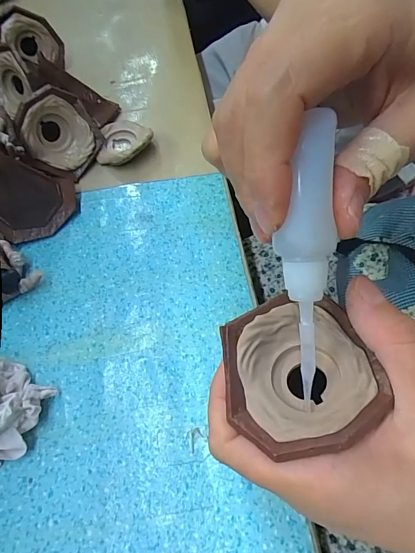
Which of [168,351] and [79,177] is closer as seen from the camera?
[168,351]

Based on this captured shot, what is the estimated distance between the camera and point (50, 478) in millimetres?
206

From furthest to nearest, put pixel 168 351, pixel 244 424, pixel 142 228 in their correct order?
1. pixel 142 228
2. pixel 168 351
3. pixel 244 424

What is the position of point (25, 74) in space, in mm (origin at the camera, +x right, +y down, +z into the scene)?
(-152, -169, 309)

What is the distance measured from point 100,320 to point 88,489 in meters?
0.10

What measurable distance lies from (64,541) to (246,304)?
16.7cm

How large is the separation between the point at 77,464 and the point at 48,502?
23mm

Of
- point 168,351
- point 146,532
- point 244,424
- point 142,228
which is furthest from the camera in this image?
point 142,228

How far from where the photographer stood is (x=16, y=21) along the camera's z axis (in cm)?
33.8

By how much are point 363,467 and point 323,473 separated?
1.4 centimetres

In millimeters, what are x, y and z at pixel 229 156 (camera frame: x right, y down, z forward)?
(8, -42, 129)

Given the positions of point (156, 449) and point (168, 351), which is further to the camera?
point (168, 351)

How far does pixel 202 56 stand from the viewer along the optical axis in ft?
2.23

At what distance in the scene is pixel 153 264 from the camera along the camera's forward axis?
267 millimetres

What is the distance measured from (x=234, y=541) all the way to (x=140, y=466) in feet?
0.20

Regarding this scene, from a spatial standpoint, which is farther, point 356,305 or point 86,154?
point 86,154

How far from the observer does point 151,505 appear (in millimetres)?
197

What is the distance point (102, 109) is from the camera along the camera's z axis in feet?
1.06

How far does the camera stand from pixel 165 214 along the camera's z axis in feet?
0.95

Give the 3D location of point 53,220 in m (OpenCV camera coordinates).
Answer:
(-0.117, -0.042, 0.281)

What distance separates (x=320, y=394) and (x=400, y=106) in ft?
0.36

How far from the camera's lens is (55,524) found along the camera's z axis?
7.70 inches

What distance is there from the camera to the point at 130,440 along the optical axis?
0.21 metres
